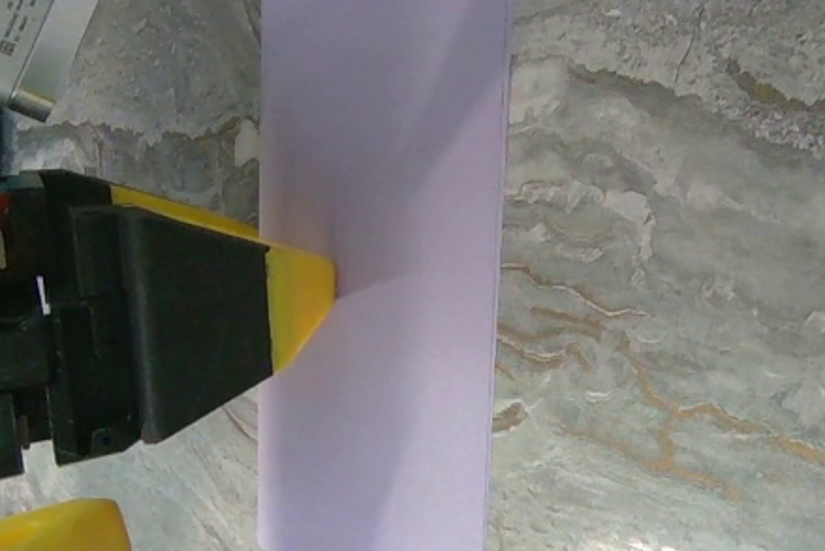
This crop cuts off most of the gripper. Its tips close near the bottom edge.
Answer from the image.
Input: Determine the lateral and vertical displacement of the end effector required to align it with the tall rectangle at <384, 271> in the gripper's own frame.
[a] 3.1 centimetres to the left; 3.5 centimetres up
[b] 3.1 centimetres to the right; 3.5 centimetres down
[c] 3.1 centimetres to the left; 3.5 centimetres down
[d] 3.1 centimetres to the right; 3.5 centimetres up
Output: [c] 3.1 centimetres to the left; 3.5 centimetres down
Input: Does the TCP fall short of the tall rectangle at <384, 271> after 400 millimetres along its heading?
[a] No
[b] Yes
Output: [a] No
